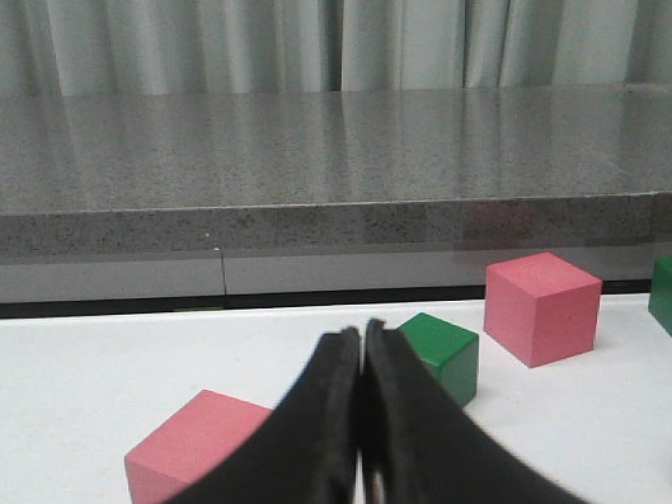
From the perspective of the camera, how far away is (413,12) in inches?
42.50

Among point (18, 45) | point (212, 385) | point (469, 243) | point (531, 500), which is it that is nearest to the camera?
point (531, 500)

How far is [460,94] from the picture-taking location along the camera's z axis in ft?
3.37

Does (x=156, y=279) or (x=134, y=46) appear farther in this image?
(x=134, y=46)

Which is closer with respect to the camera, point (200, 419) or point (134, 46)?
point (200, 419)

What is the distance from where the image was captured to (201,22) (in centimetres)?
110.6

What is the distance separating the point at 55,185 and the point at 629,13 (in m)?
0.98

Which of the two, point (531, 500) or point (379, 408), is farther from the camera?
point (379, 408)

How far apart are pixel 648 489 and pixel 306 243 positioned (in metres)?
0.31

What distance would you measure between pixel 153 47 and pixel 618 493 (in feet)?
3.25

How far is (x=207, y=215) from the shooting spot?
52.8 centimetres

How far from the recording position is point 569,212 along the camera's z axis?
0.53m

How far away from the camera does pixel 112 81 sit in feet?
3.71

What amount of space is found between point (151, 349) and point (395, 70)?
2.609 ft

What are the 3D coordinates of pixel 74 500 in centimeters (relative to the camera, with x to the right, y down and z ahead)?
(-14.6, 13.9, 36.5)

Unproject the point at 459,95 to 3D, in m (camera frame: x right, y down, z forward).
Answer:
(0.204, -0.258, 1.015)

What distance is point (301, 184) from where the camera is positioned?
0.58m

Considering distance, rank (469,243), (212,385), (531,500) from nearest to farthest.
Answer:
(531,500) → (212,385) → (469,243)

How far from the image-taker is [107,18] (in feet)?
3.58

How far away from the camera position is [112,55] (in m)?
1.11

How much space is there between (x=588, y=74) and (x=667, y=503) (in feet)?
3.18

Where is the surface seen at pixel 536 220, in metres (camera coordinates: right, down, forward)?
(0.172, -0.027, 0.528)

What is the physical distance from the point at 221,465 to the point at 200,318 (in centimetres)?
48.7
